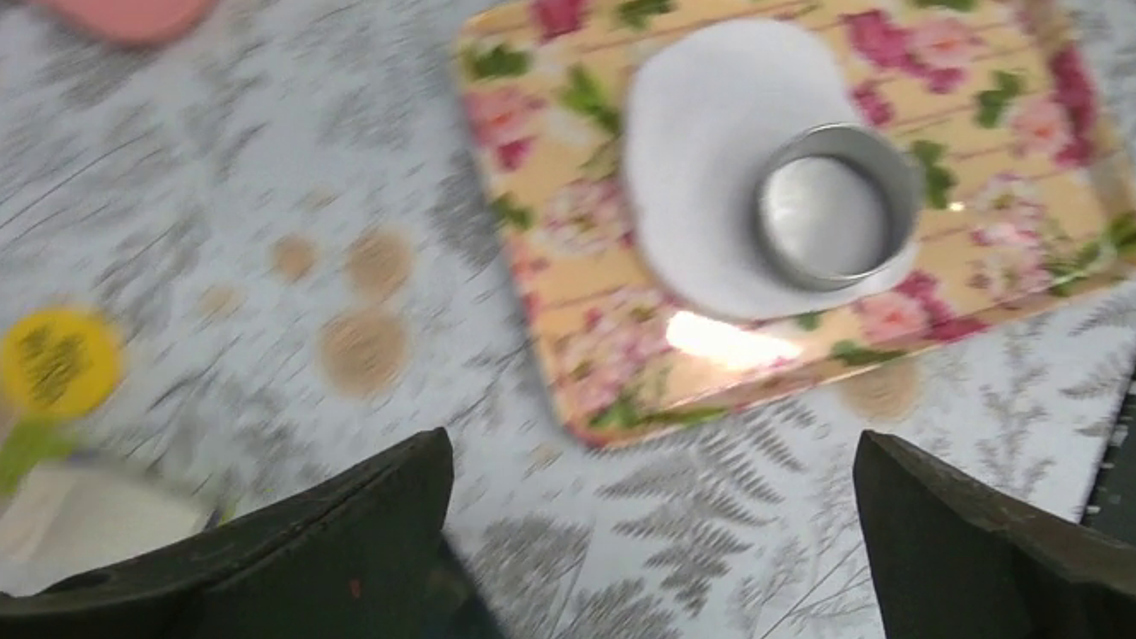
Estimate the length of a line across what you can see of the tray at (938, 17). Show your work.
Physical size ≈ 29.8 cm
Edges: (505, 243), (1083, 65)
Apparent size = √((1083 - 505)² + (243 - 65)²) = 605 px
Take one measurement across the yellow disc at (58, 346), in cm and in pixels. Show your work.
Physical size ≈ 4.8 cm
Edges: (58, 308), (58, 417)
Apparent size = 417 - 308 = 109 px
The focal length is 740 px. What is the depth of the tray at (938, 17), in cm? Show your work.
Depth = focal length · physical size / apparent size = 740 · 29.8 / 605 = 36.4 cm
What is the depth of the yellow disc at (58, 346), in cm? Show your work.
Depth = focal length · physical size / apparent size = 740 · 4.8 / 109 = 32.6 cm
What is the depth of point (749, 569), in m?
0.33
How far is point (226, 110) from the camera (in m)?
0.34
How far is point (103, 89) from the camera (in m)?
0.34
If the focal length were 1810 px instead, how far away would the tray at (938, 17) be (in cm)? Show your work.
Depth = focal length · physical size / apparent size = 1810 · 29.8 / 605 = 89.2 cm
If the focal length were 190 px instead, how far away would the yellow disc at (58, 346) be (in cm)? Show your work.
Depth = focal length · physical size / apparent size = 190 · 4.8 / 109 = 8.4 cm
